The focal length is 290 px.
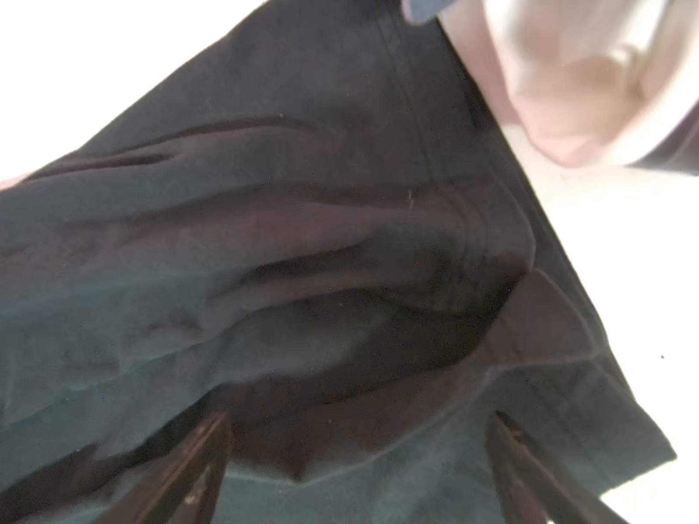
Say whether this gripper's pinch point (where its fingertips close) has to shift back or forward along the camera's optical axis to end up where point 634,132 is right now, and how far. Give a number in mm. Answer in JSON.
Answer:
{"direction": "back", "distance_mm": 32}

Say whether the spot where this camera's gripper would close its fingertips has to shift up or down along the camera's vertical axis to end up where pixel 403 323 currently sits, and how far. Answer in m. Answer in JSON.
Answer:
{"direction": "up", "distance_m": 0.025}

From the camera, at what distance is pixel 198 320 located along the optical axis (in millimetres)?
136

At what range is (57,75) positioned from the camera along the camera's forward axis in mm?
158

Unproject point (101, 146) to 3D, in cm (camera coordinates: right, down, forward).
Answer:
(-12.2, -5.3, 14.7)

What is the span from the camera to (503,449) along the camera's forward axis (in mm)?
84

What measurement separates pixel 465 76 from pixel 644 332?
120 mm

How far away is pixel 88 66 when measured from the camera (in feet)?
0.508

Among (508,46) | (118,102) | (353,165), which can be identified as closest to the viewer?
(508,46)

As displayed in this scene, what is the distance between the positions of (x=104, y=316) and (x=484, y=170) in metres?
0.185

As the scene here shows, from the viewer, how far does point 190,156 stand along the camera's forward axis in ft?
0.427

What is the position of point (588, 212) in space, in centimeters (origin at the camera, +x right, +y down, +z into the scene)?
(9.6, -1.9, 11.6)

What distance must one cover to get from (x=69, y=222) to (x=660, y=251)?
0.838 feet

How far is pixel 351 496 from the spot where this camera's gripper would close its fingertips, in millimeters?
52

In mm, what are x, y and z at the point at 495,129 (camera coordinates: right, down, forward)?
(61, -52, 121)

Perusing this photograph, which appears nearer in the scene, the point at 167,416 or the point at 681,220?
the point at 681,220

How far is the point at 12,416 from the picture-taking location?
151 millimetres

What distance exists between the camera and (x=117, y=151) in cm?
14.6

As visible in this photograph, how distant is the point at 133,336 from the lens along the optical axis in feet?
0.466

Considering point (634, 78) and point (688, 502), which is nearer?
point (634, 78)

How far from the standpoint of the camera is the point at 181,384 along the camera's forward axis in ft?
0.460

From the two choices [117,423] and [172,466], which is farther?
[117,423]

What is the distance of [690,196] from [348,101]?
14.0cm

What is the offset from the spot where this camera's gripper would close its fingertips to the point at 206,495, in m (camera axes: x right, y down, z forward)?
(-0.040, 0.011, -0.012)

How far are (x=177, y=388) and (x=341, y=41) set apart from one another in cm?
16.8

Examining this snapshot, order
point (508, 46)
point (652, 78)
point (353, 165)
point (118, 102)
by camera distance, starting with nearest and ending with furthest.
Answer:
point (652, 78) → point (508, 46) → point (353, 165) → point (118, 102)
